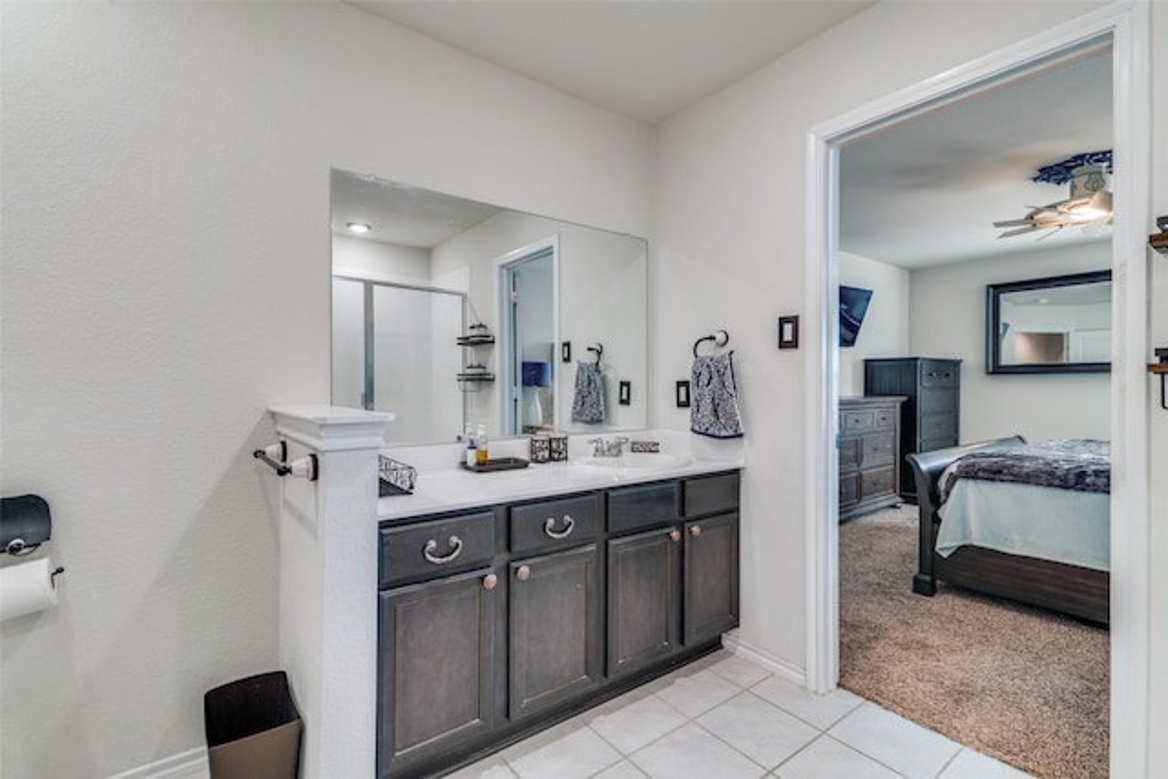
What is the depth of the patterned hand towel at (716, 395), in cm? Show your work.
Edge pixels: (707, 354), (718, 439)
Physical size ≈ 37.9 cm
Apparent size = √((718 − 707)² + (439 − 354)²) = 86 px
Focal length ≈ 540 px
Depth = focal length × physical size ÷ apparent size = 540 × 37.9 ÷ 86 = 238.0 cm
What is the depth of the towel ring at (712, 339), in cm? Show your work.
Edge pixels: (691, 348), (729, 338)
Physical size ≈ 18.1 cm
Apparent size = √((729 − 691)² + (348 − 338)²) = 39 px
Depth = focal length × physical size ÷ apparent size = 540 × 18.1 ÷ 39 = 250.6 cm
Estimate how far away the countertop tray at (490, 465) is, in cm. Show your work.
Edge pixels: (461, 468), (529, 461)
Physical size ≈ 28.2 cm
Apparent size = √((529 − 461)² + (468 − 461)²) = 68 px
Depth = focal length × physical size ÷ apparent size = 540 × 28.2 ÷ 68 = 223.9 cm
